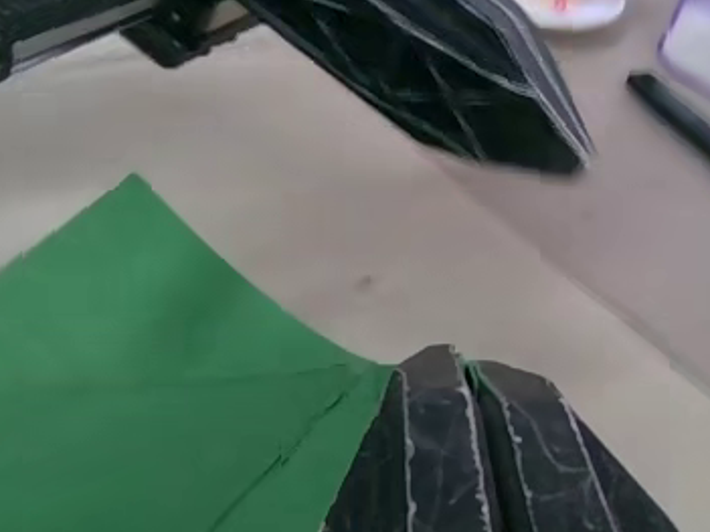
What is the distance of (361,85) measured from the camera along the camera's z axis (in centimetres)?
14.7

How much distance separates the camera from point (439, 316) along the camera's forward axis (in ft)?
0.732

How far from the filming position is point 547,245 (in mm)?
257

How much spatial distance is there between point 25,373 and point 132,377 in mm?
22

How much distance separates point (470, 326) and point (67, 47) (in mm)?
134

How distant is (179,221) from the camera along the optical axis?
0.743ft

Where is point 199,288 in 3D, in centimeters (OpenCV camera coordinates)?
(-4.0, 0.6, 20.7)

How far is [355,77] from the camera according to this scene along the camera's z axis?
14.7 cm

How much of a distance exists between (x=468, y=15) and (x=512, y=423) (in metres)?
0.086

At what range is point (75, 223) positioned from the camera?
0.223 metres

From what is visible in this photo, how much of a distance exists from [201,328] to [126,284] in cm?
2.5

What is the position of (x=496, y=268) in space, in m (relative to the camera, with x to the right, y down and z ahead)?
(0.044, 0.001, 0.243)

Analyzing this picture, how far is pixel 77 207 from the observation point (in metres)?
0.230

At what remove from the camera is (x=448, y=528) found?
6.2 centimetres

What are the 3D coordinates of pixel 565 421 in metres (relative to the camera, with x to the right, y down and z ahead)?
(0.020, 0.015, 0.075)

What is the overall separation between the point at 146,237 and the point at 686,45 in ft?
0.906

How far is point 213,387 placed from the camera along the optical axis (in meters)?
0.181

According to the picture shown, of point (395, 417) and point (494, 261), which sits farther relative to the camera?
point (494, 261)

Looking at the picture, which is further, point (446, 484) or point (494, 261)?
point (494, 261)
